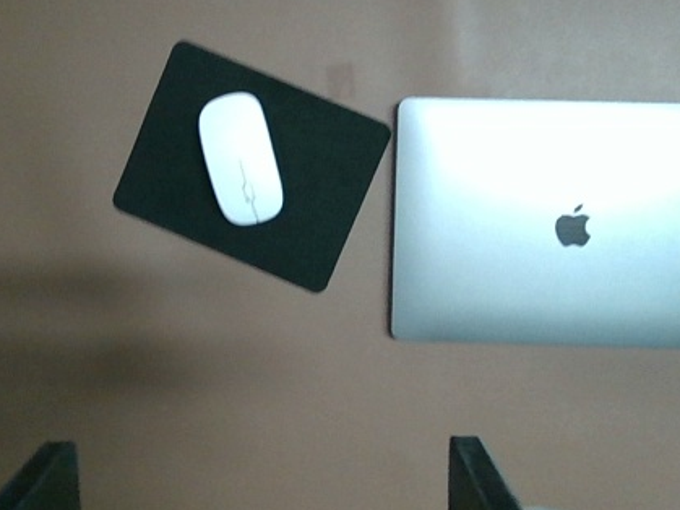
what sideways move puts the gripper in line with the silver-grey laptop, in millimeters?
Probably 226 millimeters to the right.

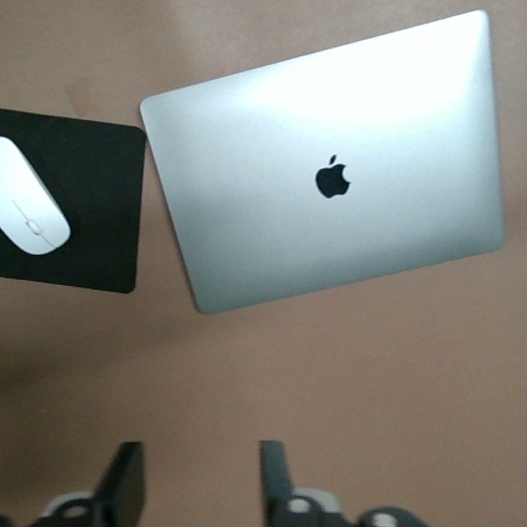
what sideways move puts the gripper in line with the silver-grey laptop, in millimeters?
Probably 105 millimeters to the right.

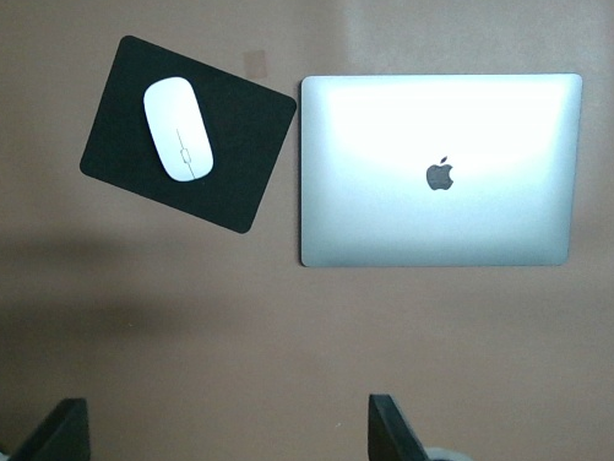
what sideways move puts the gripper in line with the silver-grey laptop, in millimeters?
Probably 196 millimeters to the right.

